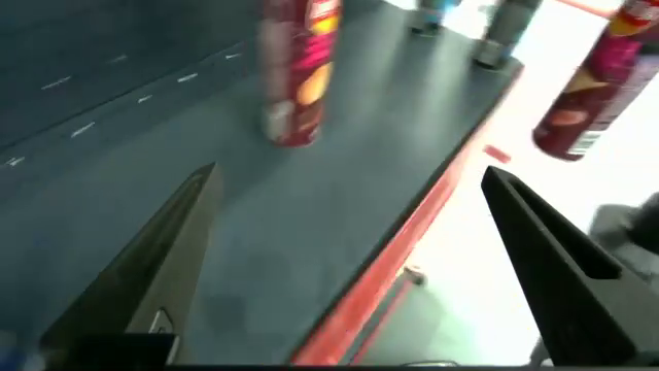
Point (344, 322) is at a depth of 10.9 inches.
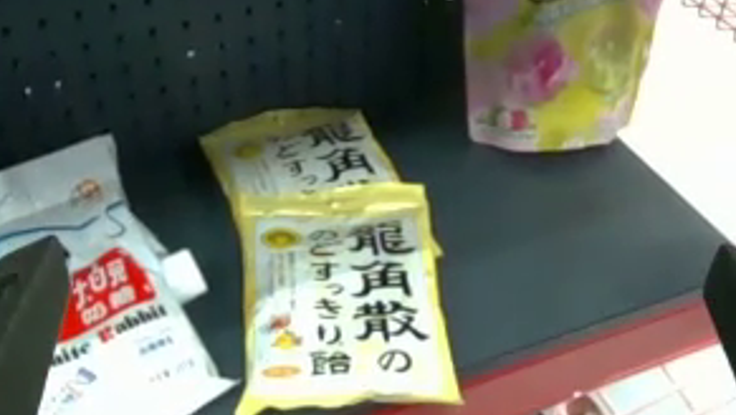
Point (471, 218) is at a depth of 24.2 inches.
